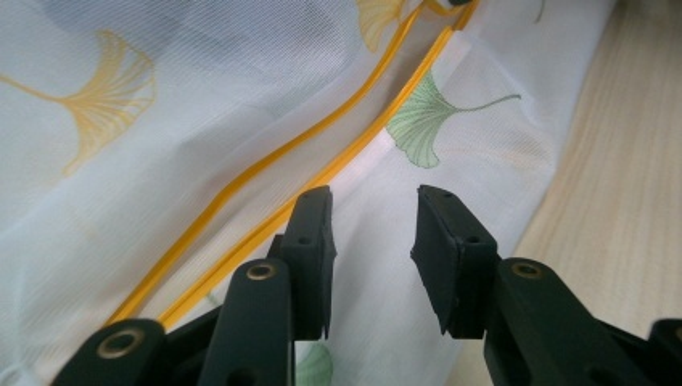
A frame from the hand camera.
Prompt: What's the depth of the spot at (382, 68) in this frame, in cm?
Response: around 18.2 cm

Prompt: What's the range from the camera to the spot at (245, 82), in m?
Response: around 0.165 m

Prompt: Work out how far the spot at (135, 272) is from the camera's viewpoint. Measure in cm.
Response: around 12.6 cm

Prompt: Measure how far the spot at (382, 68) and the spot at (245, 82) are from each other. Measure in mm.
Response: around 70 mm

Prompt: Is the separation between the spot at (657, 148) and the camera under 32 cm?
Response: yes

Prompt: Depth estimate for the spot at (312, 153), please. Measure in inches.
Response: around 6.2 in

